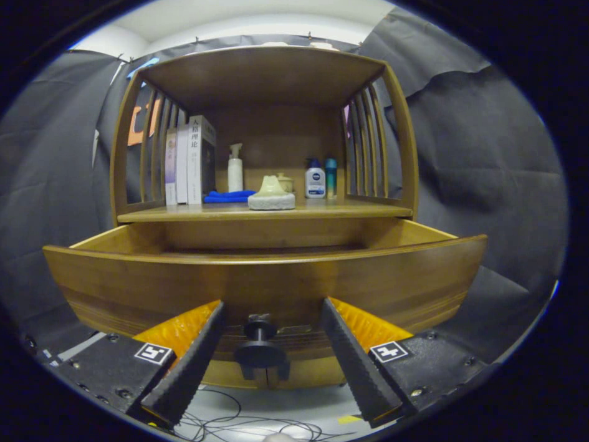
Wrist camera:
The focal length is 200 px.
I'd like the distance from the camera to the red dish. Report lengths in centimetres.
I can't see the red dish here.
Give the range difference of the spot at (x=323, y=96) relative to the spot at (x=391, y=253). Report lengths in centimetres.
37.0 cm
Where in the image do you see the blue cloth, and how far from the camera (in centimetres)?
(x=228, y=196), 48.0 cm
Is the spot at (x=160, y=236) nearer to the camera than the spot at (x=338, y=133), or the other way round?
the spot at (x=160, y=236)
